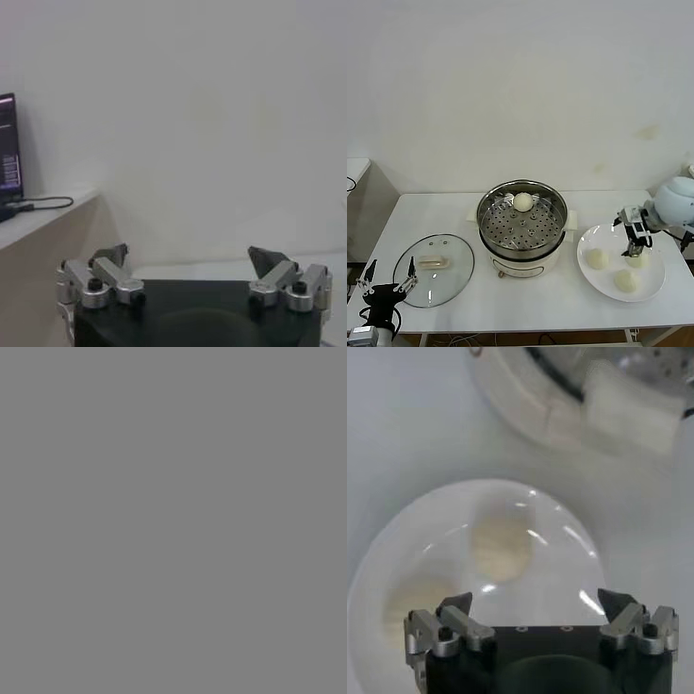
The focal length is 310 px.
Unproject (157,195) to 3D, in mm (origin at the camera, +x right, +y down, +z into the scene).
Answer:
(-37, 52, 730)

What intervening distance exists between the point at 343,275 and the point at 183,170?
378 millimetres

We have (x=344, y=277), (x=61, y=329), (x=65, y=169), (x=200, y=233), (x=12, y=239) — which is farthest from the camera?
(x=61, y=329)

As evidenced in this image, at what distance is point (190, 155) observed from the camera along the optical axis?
0.701m

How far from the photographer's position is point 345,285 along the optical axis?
1.731 ft

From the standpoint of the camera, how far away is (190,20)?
662 millimetres

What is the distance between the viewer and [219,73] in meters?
0.665

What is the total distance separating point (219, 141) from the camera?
2.242 feet

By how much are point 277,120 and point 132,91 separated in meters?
0.328

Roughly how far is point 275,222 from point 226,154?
0.184 meters

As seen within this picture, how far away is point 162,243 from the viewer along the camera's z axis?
0.745m

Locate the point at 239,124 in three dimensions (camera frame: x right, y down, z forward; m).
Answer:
(0.142, -0.105, 0.670)

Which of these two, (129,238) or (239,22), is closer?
(239,22)

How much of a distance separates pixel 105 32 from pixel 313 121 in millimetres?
499

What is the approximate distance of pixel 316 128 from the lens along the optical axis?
2.088 feet

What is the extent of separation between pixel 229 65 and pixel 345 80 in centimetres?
23.3

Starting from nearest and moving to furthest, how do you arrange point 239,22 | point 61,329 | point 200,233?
point 239,22 → point 200,233 → point 61,329

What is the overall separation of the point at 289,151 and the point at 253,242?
0.218 m

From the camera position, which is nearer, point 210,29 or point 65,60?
point 210,29

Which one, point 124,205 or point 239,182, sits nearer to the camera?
point 239,182

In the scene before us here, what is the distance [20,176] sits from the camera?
2.515ft

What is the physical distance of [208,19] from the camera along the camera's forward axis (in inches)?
25.75

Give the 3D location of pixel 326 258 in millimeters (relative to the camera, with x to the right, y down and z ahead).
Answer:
(312, 172, 624)
